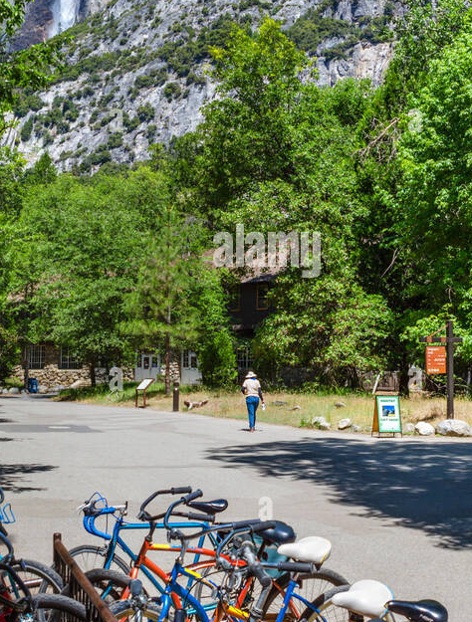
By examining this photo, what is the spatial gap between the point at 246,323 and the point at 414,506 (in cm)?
4600

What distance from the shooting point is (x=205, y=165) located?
5129 centimetres

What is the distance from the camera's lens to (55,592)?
5.68 metres

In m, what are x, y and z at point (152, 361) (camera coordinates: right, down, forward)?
(-4.98, 3.05, 59.49)

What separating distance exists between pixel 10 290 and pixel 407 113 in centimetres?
2108

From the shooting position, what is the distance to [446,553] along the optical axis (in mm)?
9871

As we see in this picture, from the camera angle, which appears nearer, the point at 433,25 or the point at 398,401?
the point at 398,401

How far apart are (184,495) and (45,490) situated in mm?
7898

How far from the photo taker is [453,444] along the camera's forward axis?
23860mm

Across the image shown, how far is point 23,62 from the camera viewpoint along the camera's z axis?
21.5m

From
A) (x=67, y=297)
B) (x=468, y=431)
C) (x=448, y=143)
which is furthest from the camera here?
(x=67, y=297)

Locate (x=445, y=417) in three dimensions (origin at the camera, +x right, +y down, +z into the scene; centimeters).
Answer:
(626, 317, 2919)

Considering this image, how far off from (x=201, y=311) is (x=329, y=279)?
932cm

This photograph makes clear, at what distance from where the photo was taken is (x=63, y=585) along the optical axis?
582 centimetres

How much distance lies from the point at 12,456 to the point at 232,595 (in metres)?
15.1

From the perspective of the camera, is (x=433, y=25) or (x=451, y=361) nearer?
(x=451, y=361)

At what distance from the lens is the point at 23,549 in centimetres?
949

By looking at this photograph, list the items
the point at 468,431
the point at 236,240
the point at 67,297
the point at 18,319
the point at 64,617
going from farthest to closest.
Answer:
the point at 18,319, the point at 67,297, the point at 236,240, the point at 468,431, the point at 64,617

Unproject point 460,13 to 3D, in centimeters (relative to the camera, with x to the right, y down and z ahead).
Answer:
(1125, -1491, 4872)

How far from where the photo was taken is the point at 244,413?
35813mm

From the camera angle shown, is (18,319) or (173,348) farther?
(18,319)

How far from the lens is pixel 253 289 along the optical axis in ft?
190

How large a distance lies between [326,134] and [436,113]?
850 centimetres
